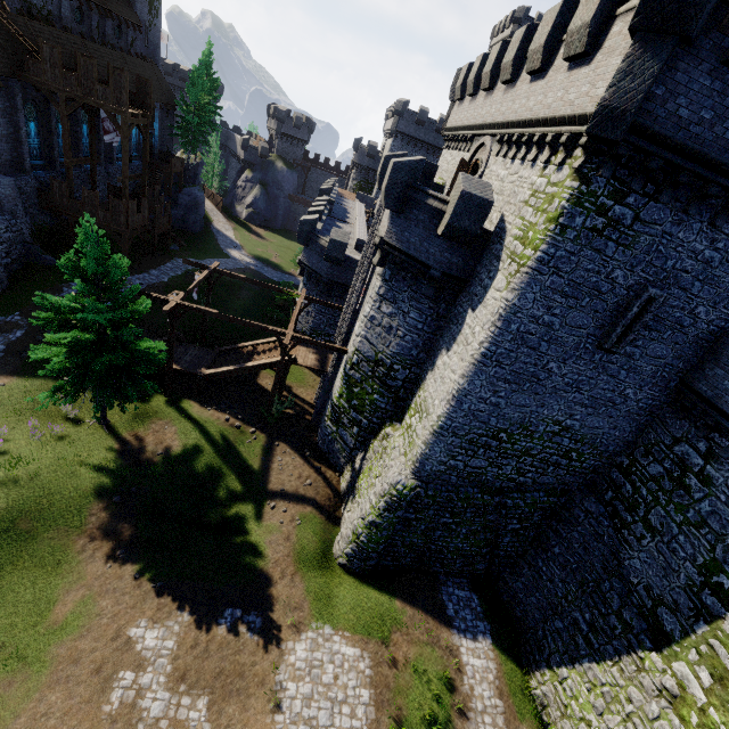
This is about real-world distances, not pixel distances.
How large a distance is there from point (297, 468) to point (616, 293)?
57.9 feet

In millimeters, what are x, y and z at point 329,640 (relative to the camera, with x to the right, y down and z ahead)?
(-1412, 11225, 14812)

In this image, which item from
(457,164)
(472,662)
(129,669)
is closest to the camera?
(129,669)

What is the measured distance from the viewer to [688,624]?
11883 mm

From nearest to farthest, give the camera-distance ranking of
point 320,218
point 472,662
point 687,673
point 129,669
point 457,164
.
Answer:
point 687,673, point 129,669, point 472,662, point 457,164, point 320,218

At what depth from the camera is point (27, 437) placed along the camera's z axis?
17.9 metres

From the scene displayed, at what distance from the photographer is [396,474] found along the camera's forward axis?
53.7 feet

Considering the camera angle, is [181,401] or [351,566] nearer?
[351,566]

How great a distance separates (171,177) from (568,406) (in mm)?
46508

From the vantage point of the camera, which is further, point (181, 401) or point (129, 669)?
point (181, 401)

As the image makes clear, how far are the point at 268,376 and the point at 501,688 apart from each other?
23.2m

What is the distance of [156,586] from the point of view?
1496 cm

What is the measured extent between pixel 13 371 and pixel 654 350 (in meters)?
31.0

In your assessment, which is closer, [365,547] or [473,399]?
[473,399]

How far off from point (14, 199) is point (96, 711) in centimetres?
3011

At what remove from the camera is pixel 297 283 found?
47.4 metres

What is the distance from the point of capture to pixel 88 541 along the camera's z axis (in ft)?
50.7

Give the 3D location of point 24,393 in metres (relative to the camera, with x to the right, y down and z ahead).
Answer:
(-18.38, 1.57, 19.70)

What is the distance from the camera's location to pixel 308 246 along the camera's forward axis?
1109 inches

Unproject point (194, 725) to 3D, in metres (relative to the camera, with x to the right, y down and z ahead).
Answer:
(-5.63, 11.92, 12.05)

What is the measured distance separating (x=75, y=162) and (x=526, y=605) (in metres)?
39.7

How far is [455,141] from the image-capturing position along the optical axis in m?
23.6

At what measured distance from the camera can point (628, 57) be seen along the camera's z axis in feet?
28.3
